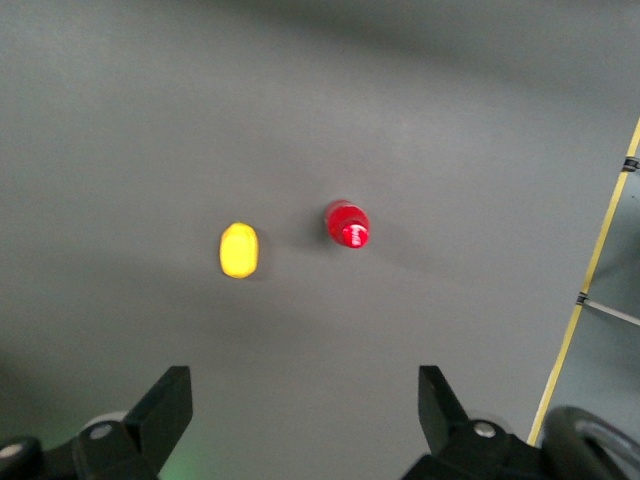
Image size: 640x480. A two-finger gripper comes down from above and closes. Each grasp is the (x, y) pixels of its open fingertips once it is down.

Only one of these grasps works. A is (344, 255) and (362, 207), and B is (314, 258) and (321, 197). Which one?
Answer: A

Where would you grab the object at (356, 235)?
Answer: [[331, 241], [368, 211]]

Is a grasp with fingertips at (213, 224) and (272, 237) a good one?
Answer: Yes

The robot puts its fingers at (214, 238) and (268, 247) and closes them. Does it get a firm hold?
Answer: Yes

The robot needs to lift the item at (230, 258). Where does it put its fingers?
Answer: [[217, 247], [265, 249]]

